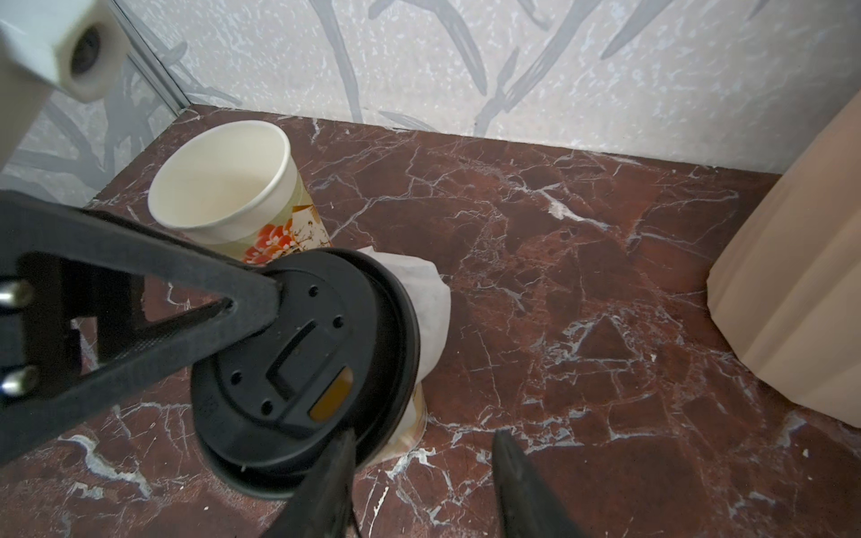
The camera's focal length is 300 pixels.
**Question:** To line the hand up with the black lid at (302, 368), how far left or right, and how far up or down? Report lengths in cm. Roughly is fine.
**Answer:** 4cm left and 1cm up.

